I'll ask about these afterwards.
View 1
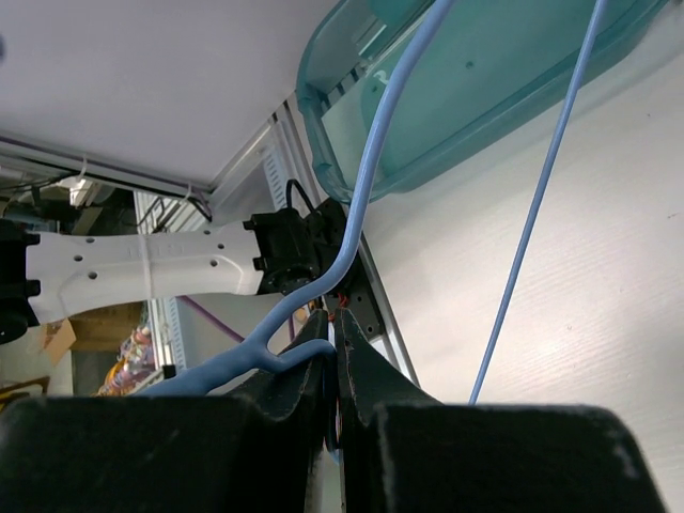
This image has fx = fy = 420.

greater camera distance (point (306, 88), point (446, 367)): point (306, 88)
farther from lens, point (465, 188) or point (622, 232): point (465, 188)
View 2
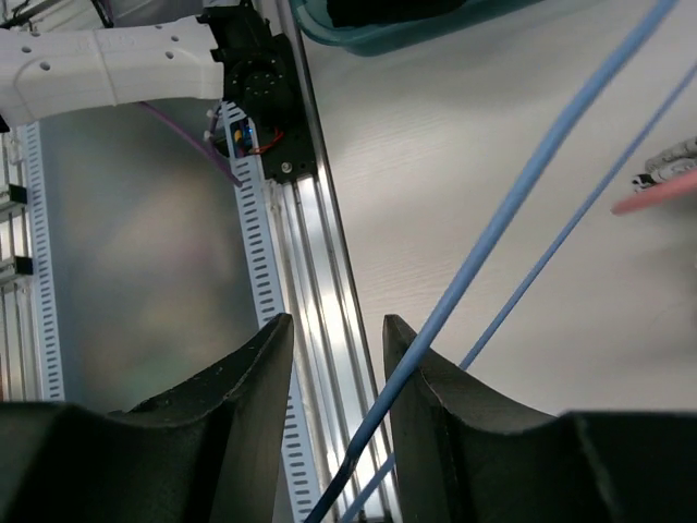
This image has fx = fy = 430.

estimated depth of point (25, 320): 659mm
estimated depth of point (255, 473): 86mm
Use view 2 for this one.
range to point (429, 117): 499mm
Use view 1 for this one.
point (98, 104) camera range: 570mm
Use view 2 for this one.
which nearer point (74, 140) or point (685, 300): point (685, 300)
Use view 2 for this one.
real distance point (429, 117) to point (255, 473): 480mm
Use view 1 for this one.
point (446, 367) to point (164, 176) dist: 572mm
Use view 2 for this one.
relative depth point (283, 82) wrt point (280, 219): -77mm
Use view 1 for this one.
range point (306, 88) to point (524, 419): 559mm
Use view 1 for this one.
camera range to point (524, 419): 33mm
